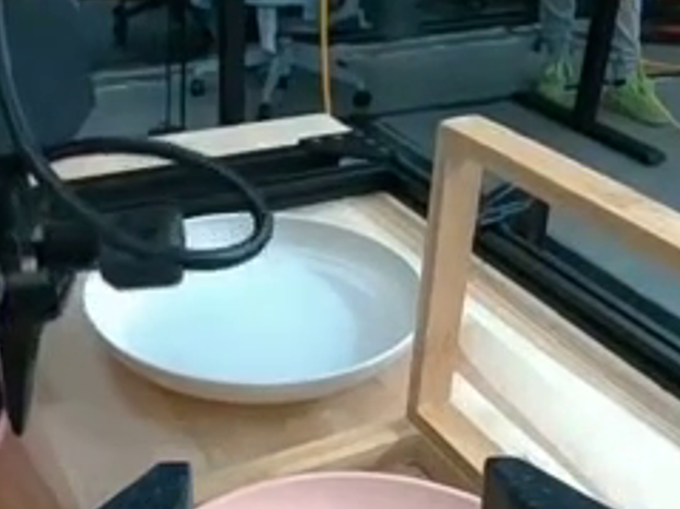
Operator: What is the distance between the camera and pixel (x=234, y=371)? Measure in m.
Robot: In camera coordinates, pixel (x=234, y=371) has a depth of 0.511 m.
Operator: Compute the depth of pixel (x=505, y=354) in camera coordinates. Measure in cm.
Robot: Measured from the camera, pixel (x=505, y=354) is 54.7 cm away.
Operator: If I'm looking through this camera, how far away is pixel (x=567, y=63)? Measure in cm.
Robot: From the lens, pixel (x=567, y=63) is about 373.4 cm away.
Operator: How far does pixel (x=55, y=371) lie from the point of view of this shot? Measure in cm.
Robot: The camera sees pixel (x=55, y=371) at a depth of 50.3 cm.
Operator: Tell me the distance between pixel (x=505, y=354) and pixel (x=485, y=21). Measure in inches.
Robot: Straight-line distance, pixel (x=505, y=354) to pixel (x=485, y=21): 155.7 in.
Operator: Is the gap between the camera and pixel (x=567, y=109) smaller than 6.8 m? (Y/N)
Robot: Y.
